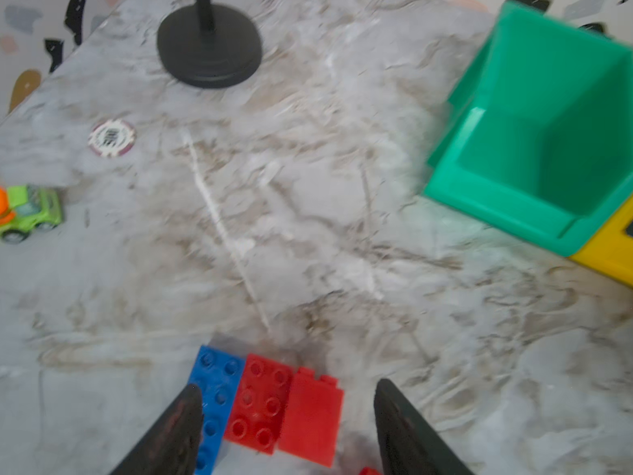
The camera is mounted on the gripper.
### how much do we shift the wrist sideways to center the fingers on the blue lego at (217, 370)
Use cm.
Left: 4.5 centimetres

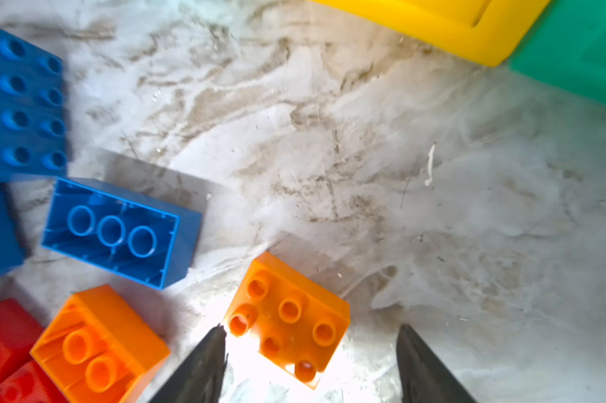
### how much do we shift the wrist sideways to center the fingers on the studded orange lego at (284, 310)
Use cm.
Left: 1.2 centimetres

